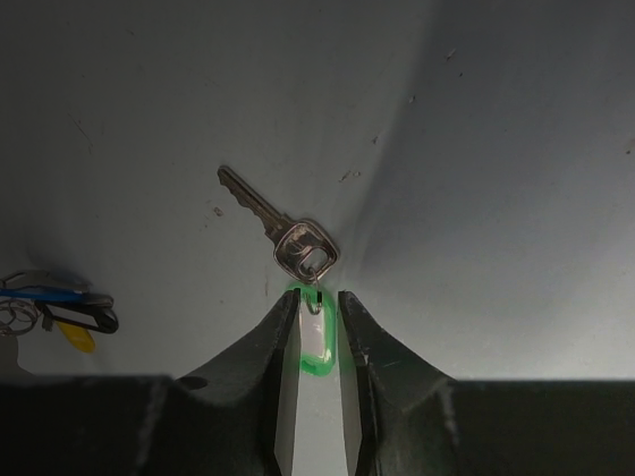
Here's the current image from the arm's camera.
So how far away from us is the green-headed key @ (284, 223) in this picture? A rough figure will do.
16 centimetres.
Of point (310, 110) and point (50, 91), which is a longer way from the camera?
Point (50, 91).
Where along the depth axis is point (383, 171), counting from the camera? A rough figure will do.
14 centimetres.
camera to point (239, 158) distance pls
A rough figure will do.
16 centimetres.
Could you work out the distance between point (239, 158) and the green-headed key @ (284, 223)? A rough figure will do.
3 centimetres.
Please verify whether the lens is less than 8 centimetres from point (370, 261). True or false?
False.
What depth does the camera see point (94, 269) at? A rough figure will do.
24 centimetres.
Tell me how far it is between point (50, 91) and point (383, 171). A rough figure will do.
15 centimetres.
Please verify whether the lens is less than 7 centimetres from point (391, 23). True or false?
False.
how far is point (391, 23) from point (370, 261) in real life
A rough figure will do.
8 centimetres.
